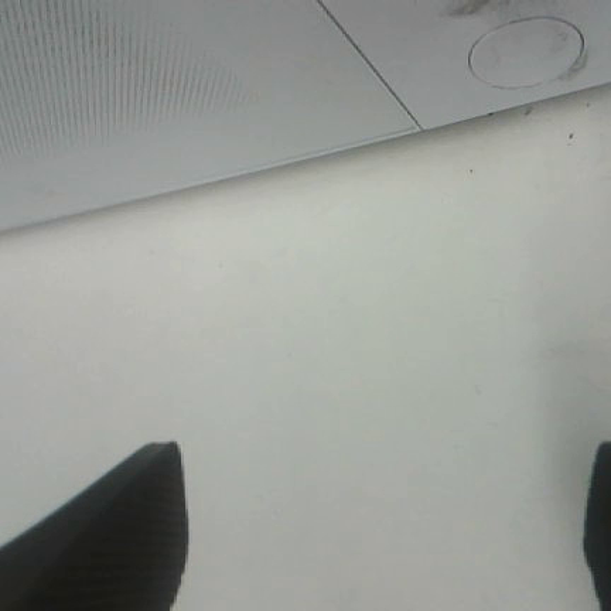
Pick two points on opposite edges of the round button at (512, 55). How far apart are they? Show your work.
Actual size ≈ 3.6 cm
Endpoints: (468, 63), (581, 43)
Size in pixels = sqrt((581 - 468)^2 + (63 - 43)^2) = 115 px
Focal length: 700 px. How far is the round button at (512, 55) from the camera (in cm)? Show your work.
Distance from the camera = focal length * actual size / size in pixels = 700 * 3.6 / 115 = 21.9 cm
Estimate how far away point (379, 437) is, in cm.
27.0
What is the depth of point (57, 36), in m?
0.219
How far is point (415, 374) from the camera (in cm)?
27.0
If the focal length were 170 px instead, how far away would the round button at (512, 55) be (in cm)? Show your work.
Distance from the camera = focal length * actual size / size in pixels = 170 * 3.6 / 115 = 5.3 cm
